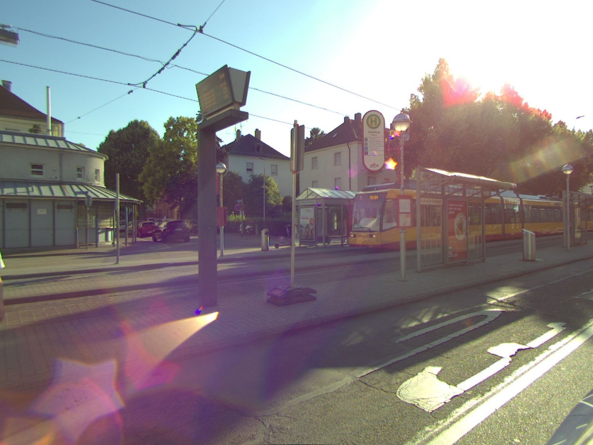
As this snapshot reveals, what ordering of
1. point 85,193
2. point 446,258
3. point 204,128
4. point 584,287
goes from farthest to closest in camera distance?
1. point 85,193
2. point 446,258
3. point 584,287
4. point 204,128

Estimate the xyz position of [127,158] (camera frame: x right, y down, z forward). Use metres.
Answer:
(-28.48, -10.32, 61.93)

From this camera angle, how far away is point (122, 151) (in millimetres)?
62201

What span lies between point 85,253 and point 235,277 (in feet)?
40.1

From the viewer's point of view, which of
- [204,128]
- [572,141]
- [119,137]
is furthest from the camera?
[119,137]

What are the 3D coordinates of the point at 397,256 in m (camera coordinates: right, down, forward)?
(3.92, 1.25, 14.28)

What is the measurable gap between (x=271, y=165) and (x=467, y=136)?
3421cm

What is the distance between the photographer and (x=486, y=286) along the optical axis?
8.28 m

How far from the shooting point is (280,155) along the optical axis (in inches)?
2282

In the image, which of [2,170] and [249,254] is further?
[2,170]

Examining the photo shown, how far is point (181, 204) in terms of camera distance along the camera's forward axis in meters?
44.9

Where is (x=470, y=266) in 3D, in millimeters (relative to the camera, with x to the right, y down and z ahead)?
(5016, 1214, 10642)

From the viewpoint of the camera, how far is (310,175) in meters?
46.6

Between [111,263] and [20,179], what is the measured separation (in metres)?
11.6

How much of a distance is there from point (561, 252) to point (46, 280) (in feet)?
59.4

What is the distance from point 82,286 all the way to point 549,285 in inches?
399

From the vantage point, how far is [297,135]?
20.7 feet

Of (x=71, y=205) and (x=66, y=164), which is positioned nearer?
(x=71, y=205)

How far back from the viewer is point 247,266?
426 inches

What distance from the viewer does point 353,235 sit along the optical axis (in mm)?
17568

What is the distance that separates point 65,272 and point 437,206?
10841 mm

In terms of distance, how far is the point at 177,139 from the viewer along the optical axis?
1712 inches

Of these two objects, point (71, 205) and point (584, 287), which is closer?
point (584, 287)
